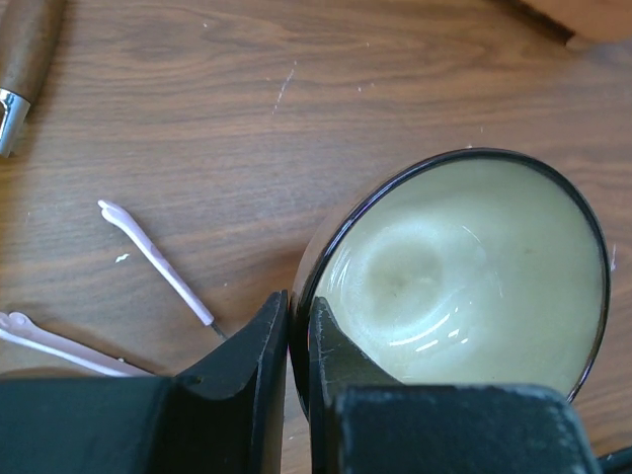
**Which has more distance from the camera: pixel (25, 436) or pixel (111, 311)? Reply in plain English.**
The farther one is pixel (111, 311).

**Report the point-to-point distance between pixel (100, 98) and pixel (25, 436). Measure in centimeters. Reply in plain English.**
About 27.1 cm.

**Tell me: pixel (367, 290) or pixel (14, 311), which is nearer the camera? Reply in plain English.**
Pixel (367, 290) is in front.

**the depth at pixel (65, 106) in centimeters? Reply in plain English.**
Approximately 24.7 cm.

